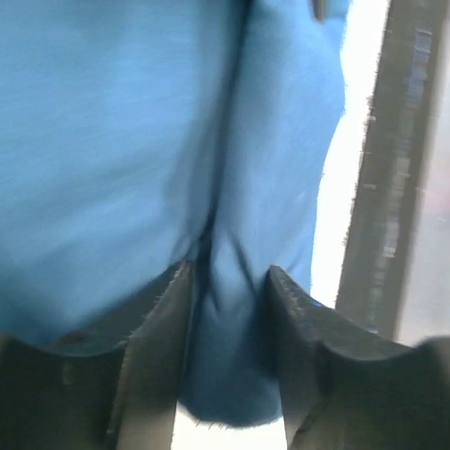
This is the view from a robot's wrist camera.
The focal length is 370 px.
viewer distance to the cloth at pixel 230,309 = 133 millimetres
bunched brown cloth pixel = Not visible
